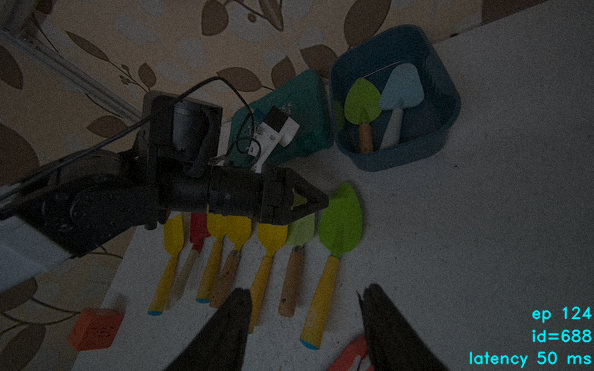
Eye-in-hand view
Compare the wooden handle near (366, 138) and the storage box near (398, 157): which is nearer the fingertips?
the storage box
